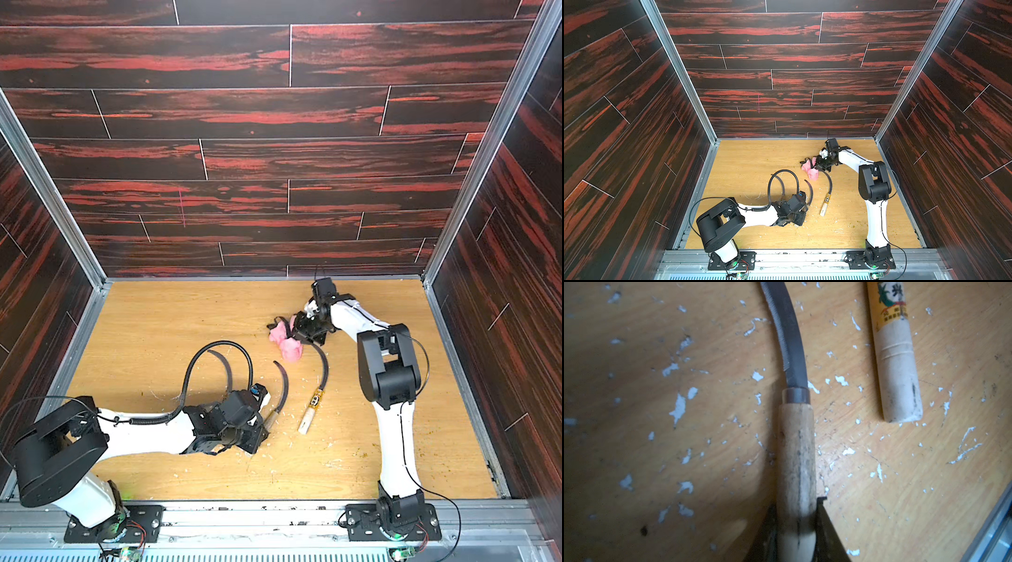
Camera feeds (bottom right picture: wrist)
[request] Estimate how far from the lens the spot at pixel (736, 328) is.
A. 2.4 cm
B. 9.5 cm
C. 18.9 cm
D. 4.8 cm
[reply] B. 9.5 cm
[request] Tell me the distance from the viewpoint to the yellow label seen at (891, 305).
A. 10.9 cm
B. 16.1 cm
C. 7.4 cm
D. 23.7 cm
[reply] A. 10.9 cm
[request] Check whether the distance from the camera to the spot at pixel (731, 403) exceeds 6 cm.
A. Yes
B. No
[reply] A. Yes
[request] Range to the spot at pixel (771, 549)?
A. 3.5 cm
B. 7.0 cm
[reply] B. 7.0 cm
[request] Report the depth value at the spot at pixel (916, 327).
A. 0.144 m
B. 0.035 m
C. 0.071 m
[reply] A. 0.144 m
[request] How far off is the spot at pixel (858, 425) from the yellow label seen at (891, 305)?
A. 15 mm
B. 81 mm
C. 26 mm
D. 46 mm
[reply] B. 81 mm
